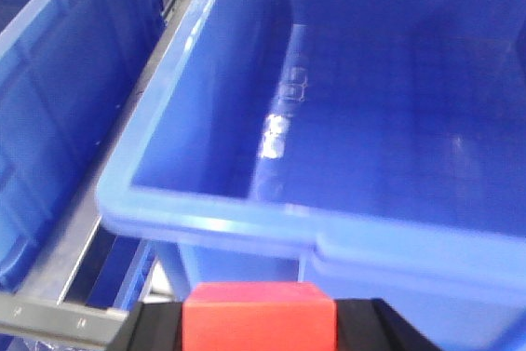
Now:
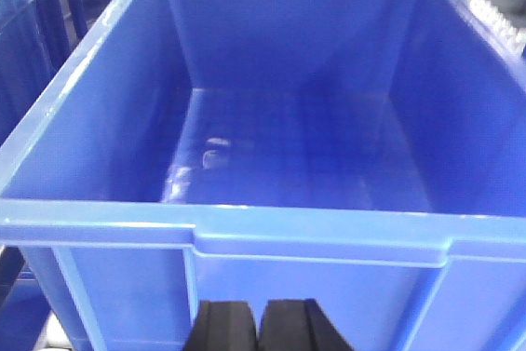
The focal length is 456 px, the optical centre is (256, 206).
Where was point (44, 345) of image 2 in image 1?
[149, 291]
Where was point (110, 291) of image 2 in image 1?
[221, 272]
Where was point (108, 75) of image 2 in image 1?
[219, 29]
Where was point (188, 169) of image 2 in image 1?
[285, 121]
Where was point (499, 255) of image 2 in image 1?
out of view
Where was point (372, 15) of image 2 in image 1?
out of view
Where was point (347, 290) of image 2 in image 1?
[463, 304]
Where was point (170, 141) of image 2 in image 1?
[268, 87]
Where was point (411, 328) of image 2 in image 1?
[521, 343]
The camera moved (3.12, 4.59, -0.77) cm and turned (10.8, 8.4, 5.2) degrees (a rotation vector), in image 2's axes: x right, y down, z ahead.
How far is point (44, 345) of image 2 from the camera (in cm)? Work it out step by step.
Same point in image 1: (149, 291)
Lens distortion: small
Corrected for the turn = (149, 291) rotated by (-10.8, -8.4, -5.2) degrees = (80, 405)
Shift in y = 405 − 345 = 60 px
Pixels from centre = 405 − 206 = 199 px
Depth = (focal length × move down − pixels from centre × move ahead) / shift = (456 × 4.59 − 199 × (-0.77)) / 60 = (2093.04 − (-153.23)) / 60 = 2246.27 / 60 = 37.4 cm
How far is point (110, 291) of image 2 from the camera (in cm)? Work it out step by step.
Same point in image 1: (221, 272)
Lens distortion: small
Corrected for the turn = (221, 272) rotated by (-10.8, -8.4, -5.2) degrees = (160, 372)
Shift in y = 372 − 291 = 81 px
Pixels from centre = 372 − 206 = 166 px
Depth = (focal length × move down − pixels from centre × move ahead) / shift = (456 × 4.59 − 166 × (-0.77)) / 81 = (2093.04 − (-127.82)) / 81 = 2220.86 / 81 = 27.4 cm
